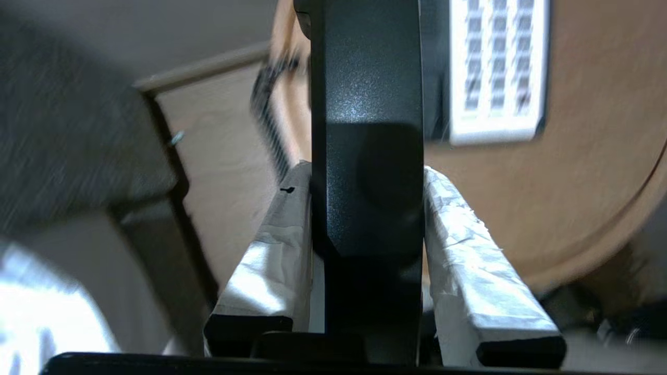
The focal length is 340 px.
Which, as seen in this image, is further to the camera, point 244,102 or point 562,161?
point 244,102

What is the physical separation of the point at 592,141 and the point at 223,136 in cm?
77.1

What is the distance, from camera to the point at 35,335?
11.86 inches

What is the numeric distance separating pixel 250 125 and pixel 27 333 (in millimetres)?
652

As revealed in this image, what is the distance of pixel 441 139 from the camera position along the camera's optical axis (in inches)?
10.66

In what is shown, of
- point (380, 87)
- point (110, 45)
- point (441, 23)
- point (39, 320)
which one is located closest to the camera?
point (380, 87)

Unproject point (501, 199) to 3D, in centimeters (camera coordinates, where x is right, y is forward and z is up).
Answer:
(15.4, 30.9, -0.7)

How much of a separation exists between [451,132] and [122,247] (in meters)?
0.499

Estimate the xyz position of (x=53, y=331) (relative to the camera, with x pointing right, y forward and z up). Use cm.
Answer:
(-25.9, 31.3, -12.9)

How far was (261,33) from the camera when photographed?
2.393 ft

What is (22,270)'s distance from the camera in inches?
11.05

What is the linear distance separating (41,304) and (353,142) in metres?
0.359

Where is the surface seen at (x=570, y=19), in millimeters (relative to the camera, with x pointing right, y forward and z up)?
(216, 304, 158)

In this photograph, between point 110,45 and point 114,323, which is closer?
point 114,323

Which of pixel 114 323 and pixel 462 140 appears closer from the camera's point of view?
pixel 462 140

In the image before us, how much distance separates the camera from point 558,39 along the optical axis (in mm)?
305

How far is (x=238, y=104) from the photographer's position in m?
0.872

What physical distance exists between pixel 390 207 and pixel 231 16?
0.653m

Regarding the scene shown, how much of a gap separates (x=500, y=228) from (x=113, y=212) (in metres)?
0.537

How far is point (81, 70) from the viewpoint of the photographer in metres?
0.516

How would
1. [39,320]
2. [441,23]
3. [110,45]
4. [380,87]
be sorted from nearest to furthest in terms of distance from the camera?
[380,87] → [441,23] → [39,320] → [110,45]

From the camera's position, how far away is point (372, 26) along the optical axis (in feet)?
0.296

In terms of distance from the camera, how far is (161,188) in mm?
663
